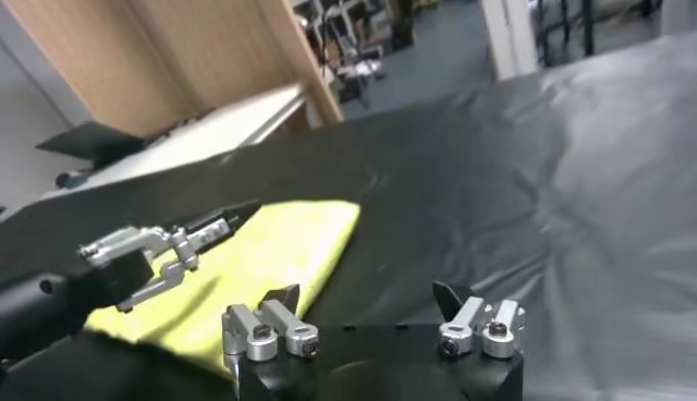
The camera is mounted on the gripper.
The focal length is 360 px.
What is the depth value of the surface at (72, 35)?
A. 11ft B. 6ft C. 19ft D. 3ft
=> B
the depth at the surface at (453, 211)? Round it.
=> 1ft
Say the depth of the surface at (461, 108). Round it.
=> 2ft
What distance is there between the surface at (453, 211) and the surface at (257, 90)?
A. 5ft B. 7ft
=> A
